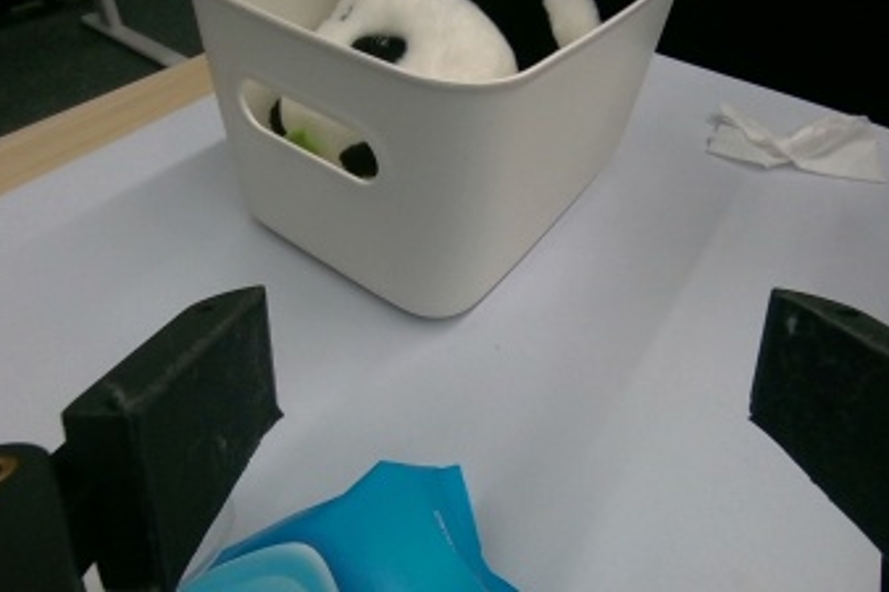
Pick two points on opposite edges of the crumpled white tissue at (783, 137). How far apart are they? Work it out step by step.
Physical span ≈ 14.1 cm
Edges: (712, 128), (879, 150)
Span in the image = sqrt((879 - 712)^2 + (150 - 128)^2) = 168 px
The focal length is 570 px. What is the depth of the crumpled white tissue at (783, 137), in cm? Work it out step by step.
Distance = focal length * physical span / span in the image = 570 * 14.1 / 168 = 47.8 cm
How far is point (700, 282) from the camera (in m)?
0.36
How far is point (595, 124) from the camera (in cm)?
33.3
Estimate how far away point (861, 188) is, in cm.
44.7
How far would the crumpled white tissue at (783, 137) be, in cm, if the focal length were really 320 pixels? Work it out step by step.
Distance = focal length * physical span / span in the image = 320 * 14.1 / 168 = 26.9 cm
